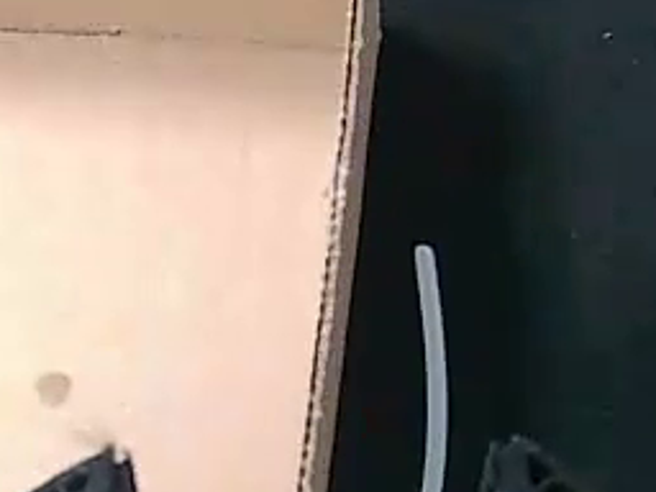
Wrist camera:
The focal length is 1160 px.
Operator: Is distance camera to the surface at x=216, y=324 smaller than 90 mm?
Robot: no
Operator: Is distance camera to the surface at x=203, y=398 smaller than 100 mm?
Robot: no
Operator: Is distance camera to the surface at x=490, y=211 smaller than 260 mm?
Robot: yes
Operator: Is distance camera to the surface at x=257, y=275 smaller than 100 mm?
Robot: no
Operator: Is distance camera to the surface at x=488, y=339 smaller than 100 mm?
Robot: no
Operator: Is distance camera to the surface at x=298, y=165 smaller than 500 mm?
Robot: yes
